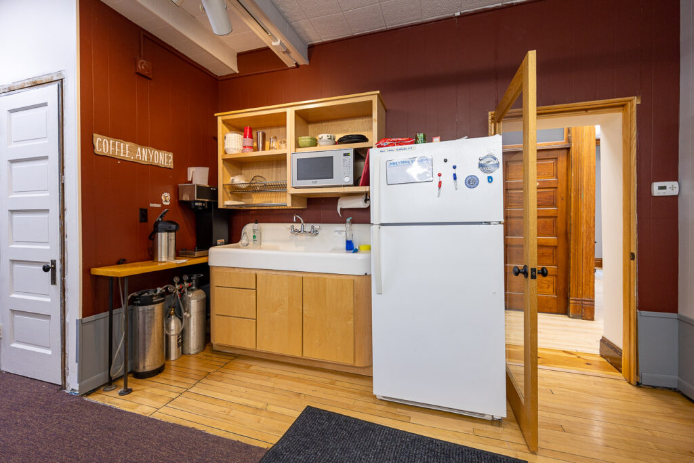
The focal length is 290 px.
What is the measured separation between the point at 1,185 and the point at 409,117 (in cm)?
340

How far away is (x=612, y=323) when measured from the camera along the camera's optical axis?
2521mm

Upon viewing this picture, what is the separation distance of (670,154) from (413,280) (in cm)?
212

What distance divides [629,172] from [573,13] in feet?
4.27

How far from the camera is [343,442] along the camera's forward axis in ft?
5.31

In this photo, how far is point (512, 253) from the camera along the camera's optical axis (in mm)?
1854

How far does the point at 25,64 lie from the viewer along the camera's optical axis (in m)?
2.23

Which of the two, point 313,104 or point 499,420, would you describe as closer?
point 499,420

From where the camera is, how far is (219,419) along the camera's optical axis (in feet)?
5.89

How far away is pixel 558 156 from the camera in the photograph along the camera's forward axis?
375 centimetres

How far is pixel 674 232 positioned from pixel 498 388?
5.89ft

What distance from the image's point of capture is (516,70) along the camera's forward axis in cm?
240

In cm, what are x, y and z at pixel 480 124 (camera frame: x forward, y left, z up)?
(247, -113, 91)

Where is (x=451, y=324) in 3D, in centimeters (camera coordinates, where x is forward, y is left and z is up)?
(180, -65, -57)

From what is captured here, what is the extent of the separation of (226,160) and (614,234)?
362 cm

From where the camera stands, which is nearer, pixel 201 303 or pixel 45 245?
pixel 45 245

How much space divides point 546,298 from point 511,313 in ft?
8.51

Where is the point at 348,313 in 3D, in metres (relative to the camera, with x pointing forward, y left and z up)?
(2.24, -0.01, -0.63)

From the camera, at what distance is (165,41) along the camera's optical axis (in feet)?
8.87

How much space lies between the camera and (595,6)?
2223 millimetres

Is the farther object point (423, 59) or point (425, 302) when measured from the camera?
point (423, 59)
